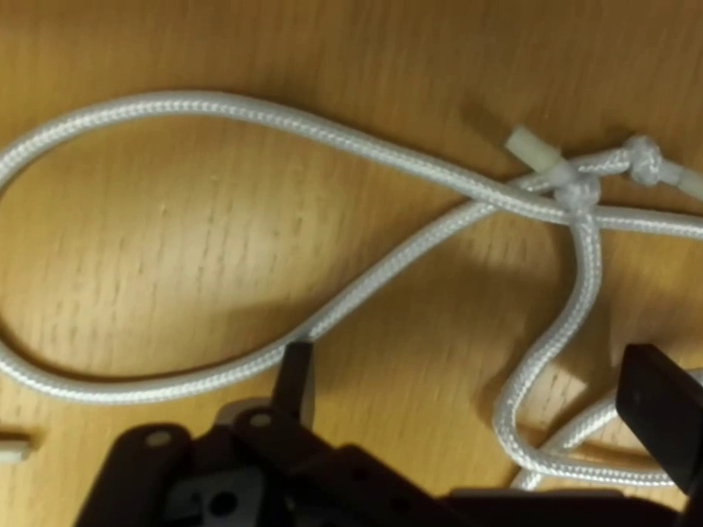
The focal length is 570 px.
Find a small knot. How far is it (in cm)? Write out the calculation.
Position in the image: (644, 151)
Edge pixels: (640, 135), (650, 186)
Size in the image = √((650 − 640)² + (186 − 135)²) = 52 px
True size ≈ 1.4 cm
Distance from the camera = focal length × true size / size in the image = 570 × 1.4 / 52 = 15.3 cm
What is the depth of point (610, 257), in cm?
16.2
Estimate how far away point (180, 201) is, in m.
0.154
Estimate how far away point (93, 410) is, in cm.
16.7
